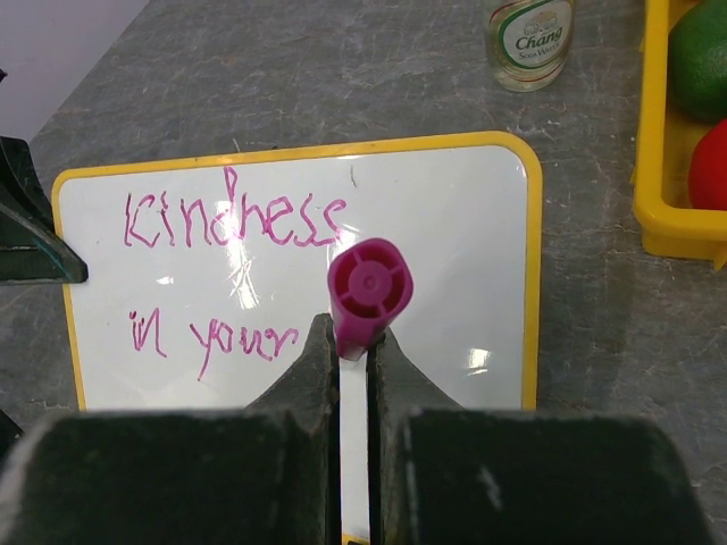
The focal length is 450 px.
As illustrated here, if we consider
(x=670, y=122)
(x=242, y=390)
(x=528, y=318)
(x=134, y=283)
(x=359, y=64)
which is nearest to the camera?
(x=528, y=318)

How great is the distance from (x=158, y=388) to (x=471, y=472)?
0.29m

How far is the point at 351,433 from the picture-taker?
0.23 m

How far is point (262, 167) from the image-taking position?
0.747ft

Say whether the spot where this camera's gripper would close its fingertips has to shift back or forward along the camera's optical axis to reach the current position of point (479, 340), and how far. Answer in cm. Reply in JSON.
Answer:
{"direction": "forward", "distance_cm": 4.9}

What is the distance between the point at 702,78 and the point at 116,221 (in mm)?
375

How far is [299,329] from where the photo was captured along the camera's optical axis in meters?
0.23

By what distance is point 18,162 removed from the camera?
31.5cm

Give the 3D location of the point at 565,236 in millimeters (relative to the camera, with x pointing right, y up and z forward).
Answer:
(141, 25, 306)

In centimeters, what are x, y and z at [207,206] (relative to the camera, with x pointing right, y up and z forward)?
(-8.5, 3.7, 24.5)

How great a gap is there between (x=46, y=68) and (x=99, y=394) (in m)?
0.59

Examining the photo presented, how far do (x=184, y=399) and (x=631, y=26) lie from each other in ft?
1.47

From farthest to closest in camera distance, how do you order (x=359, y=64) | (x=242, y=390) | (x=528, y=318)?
(x=359, y=64) > (x=242, y=390) > (x=528, y=318)

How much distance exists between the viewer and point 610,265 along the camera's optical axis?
0.945 feet

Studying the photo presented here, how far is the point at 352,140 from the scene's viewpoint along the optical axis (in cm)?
41.1

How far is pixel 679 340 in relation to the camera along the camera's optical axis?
10.11 inches

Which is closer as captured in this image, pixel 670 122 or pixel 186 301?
pixel 186 301

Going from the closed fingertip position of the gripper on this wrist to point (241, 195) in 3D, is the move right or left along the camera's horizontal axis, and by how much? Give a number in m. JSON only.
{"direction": "left", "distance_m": 0.061}

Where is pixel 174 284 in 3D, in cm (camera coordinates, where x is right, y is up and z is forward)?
(-11.1, -0.7, 26.2)

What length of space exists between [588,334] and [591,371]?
0.02 meters

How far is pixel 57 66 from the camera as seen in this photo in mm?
657

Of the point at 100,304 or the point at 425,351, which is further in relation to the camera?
the point at 100,304

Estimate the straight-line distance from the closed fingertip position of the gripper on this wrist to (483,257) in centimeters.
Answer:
7.4

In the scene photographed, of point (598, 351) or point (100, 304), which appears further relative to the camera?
point (100, 304)

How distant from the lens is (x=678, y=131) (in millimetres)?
307

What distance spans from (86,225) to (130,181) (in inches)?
1.95

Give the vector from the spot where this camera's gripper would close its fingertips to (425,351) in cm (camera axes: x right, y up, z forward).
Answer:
(3.2, -1.8, 6.0)
